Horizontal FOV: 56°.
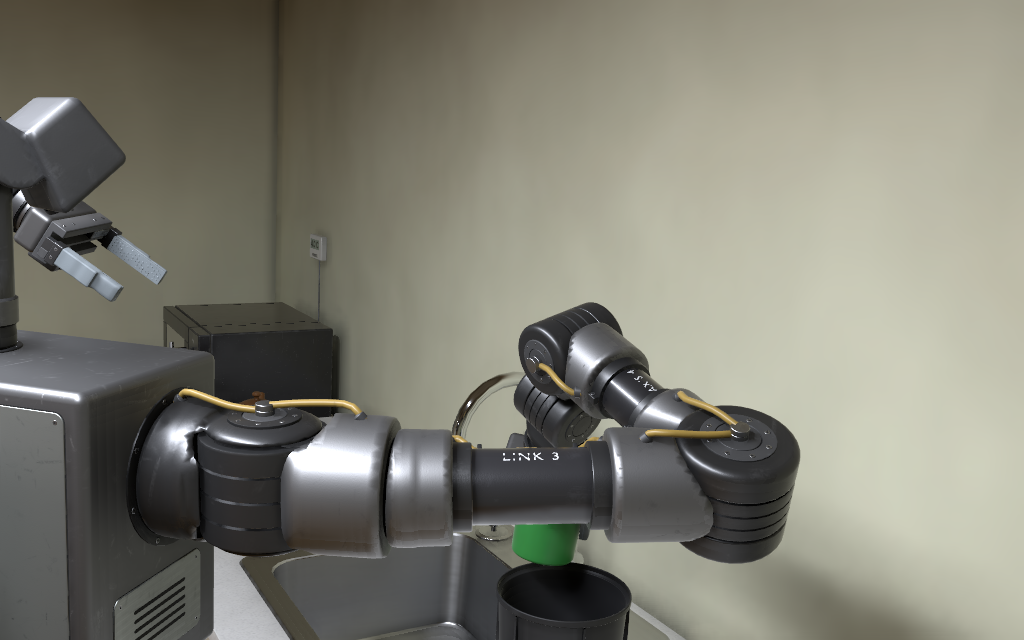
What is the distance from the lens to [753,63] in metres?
1.278

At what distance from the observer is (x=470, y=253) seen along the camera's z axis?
78.46 inches

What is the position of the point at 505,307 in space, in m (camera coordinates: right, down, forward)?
(-0.013, -0.024, 1.876)

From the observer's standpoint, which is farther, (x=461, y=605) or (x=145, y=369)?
(x=461, y=605)

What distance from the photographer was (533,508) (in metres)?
0.756

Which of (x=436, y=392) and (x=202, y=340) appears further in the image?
(x=202, y=340)

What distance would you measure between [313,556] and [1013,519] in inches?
43.57

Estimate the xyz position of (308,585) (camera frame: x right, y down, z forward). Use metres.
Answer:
(-0.350, 0.457, 1.659)

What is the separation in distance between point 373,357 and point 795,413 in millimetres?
1433

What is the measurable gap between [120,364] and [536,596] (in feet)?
2.064

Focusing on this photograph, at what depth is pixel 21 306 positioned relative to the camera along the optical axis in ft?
9.280

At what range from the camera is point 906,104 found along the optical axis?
1.077m

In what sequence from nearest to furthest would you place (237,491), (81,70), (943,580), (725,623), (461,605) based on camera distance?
(237,491), (943,580), (725,623), (461,605), (81,70)

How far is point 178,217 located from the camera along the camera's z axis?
9.864 ft

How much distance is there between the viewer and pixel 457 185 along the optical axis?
2.032 metres

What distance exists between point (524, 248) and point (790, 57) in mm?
699

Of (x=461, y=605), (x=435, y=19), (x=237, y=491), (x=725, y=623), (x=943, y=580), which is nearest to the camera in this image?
(x=237, y=491)

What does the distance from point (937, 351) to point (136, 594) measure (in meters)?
0.838

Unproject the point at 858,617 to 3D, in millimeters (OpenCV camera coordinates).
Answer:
(418, 359, 1163)

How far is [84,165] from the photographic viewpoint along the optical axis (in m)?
0.809

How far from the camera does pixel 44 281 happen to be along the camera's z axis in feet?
9.343

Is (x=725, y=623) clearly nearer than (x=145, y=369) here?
No

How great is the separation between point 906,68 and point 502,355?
1.001 metres
